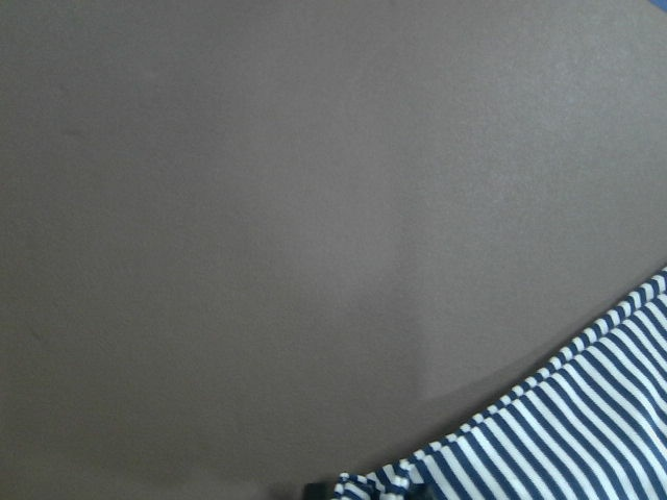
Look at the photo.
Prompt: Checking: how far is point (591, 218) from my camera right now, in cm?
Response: It's 18.8 centimeters away.

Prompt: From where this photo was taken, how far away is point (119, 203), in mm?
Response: It's about 161 millimeters away.

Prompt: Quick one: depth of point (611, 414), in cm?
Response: Looks like 16.9 centimeters.

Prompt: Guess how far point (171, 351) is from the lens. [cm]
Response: Roughly 16.0 centimeters from the viewpoint.

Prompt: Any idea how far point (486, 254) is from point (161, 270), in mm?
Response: Somewhere around 116 millimeters.

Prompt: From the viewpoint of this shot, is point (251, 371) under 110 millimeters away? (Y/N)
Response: N

